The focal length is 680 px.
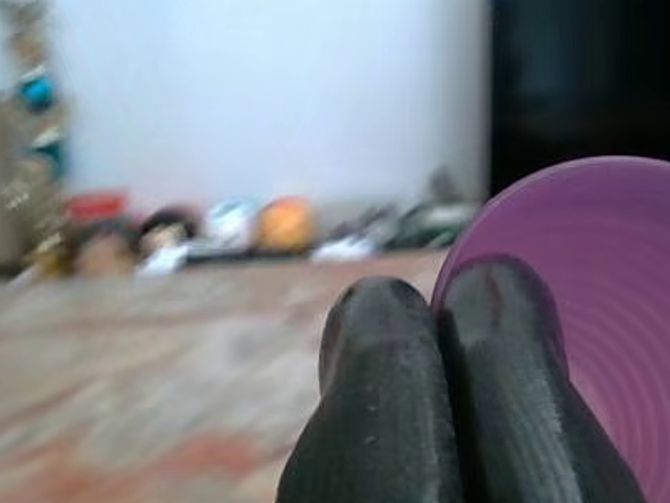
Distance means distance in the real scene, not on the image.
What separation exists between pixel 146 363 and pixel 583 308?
1.427 feet

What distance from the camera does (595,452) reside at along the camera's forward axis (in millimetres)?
61

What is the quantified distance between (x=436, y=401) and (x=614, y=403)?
0.311 ft

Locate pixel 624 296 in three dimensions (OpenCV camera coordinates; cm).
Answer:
(6.2, 1.0, 13.8)

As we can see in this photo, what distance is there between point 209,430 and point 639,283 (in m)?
0.34

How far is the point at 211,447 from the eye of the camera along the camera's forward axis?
1.324 feet

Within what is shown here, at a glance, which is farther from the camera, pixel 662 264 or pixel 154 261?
pixel 154 261

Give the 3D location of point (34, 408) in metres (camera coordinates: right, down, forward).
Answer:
(-0.206, 0.108, 0.470)

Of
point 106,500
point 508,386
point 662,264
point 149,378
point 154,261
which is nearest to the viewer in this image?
point 508,386

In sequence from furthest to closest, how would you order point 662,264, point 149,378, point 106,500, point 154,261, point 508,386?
point 154,261 > point 149,378 > point 106,500 > point 662,264 > point 508,386

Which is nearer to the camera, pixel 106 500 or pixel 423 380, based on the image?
pixel 423 380

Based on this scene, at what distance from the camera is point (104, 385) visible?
19.47 inches

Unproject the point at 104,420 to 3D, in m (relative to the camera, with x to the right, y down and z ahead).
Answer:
(-0.151, 0.111, 0.445)

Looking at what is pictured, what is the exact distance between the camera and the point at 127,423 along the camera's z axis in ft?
1.44

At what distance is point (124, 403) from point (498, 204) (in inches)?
15.84

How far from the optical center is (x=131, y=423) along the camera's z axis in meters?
0.44

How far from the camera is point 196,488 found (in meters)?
0.37

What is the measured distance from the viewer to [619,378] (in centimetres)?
14.3

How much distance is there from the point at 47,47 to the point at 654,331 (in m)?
1.31

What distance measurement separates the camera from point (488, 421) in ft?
0.21

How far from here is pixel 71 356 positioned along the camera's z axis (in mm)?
549

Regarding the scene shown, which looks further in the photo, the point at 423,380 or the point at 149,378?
the point at 149,378
